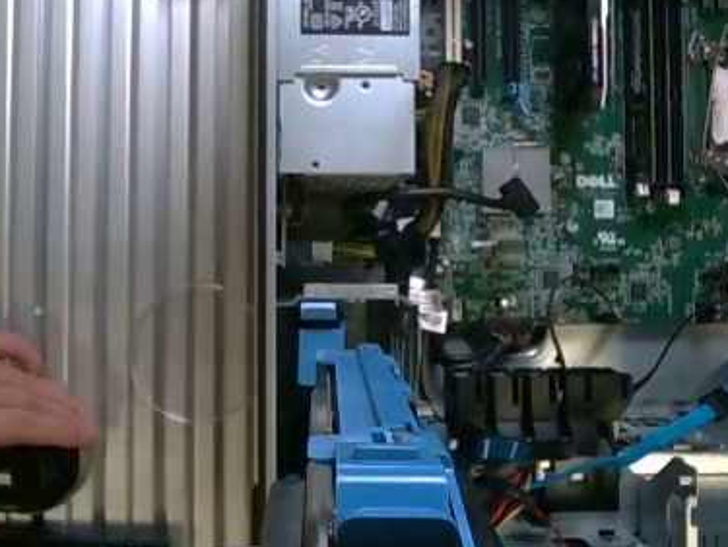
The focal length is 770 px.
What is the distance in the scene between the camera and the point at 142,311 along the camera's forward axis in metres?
0.511

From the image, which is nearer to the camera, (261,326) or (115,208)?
(261,326)

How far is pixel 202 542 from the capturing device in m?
0.518

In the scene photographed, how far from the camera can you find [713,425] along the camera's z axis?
46.2 cm

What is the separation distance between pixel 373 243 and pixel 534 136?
0.488ft

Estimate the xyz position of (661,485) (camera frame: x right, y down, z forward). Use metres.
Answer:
(0.151, 0.108, 0.406)

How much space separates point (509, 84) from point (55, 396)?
0.348 meters

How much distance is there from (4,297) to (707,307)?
1.532ft

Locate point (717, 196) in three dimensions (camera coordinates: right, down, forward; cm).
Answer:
(23.4, -5.2, 51.9)

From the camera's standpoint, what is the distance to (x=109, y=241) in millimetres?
507

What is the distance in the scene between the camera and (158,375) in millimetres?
513

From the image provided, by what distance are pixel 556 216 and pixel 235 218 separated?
8.39 inches

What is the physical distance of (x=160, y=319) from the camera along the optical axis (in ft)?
1.681

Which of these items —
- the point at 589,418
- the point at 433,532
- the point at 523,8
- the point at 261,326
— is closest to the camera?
the point at 433,532

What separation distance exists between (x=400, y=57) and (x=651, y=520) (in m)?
0.276

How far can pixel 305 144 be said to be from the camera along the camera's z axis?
34.7cm

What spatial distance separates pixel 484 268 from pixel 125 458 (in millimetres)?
271

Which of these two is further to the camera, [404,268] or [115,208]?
[115,208]

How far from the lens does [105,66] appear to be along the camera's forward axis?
50.3cm

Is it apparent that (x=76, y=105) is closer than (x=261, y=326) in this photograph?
No

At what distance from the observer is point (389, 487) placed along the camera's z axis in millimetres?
105

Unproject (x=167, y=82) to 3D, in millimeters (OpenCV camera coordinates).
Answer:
(-134, -131, 507)

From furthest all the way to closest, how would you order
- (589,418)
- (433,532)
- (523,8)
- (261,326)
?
(523,8)
(589,418)
(261,326)
(433,532)
